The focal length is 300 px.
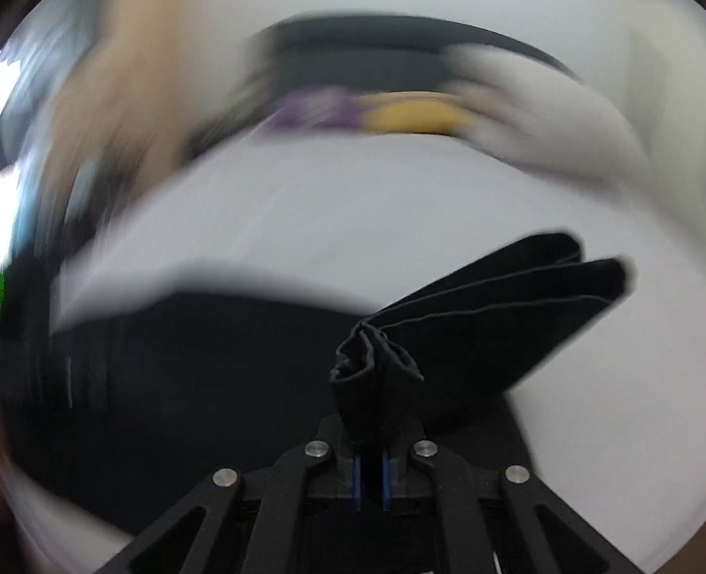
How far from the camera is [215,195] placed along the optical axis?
60.2cm

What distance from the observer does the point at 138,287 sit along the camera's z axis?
337 millimetres

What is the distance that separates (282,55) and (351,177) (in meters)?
1.774

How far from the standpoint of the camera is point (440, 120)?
108.7cm

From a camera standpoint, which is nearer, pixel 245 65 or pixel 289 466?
pixel 289 466

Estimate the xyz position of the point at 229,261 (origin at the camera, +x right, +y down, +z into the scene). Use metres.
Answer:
(-0.161, -0.035, 0.374)

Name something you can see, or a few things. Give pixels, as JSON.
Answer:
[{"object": "leg", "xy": [514, 306]}]

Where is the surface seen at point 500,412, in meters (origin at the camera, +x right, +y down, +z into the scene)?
(0.111, 0.093, 0.195)

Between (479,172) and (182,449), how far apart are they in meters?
0.806

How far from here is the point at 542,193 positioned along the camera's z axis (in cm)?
61.6

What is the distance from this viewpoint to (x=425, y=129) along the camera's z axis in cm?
112.0

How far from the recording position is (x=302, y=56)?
1.649 meters

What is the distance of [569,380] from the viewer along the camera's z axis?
217 mm

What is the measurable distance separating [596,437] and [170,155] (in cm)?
225.5

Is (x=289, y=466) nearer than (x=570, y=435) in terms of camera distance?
Yes

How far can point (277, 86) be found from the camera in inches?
69.77

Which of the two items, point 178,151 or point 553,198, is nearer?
point 553,198

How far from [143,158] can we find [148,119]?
46.5cm
